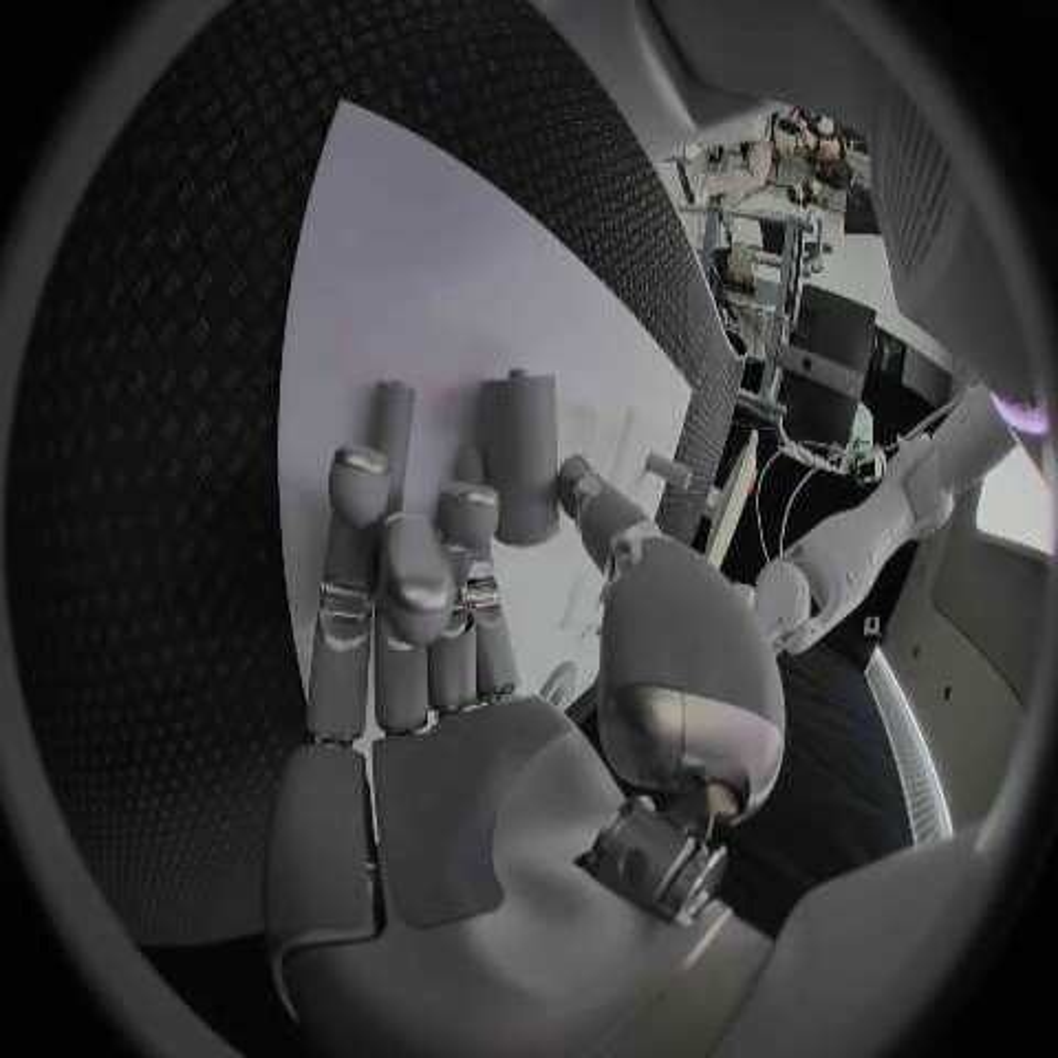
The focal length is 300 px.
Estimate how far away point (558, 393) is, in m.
0.16
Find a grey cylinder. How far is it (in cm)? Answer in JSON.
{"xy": [519, 419], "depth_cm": 12.0}
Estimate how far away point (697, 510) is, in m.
0.57
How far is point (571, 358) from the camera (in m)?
0.16
